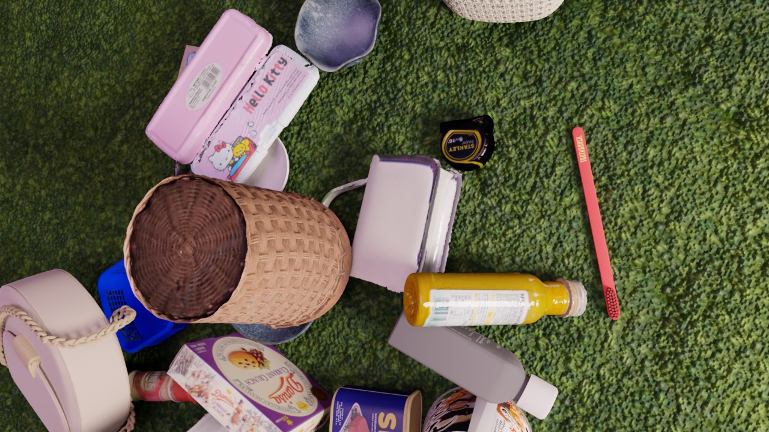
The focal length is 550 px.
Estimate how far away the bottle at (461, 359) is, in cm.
58.5
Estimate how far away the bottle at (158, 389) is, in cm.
71.2
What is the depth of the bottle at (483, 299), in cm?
56.2
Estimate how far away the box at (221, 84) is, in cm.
68.4
